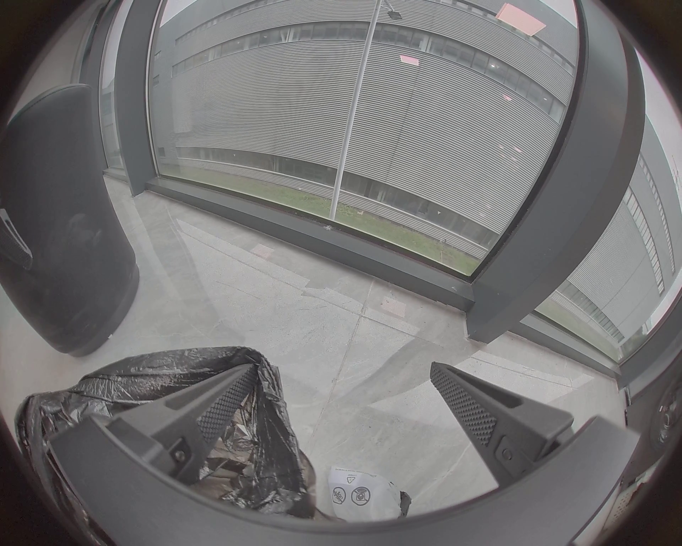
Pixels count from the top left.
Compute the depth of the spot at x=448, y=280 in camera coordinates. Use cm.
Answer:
43.2 cm
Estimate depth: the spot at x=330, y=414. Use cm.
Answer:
23.1 cm
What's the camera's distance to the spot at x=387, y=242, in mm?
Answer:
472 mm
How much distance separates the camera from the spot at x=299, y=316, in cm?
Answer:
34.0 cm
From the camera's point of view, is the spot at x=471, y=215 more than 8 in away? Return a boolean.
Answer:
true
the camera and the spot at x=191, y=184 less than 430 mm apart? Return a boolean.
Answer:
false
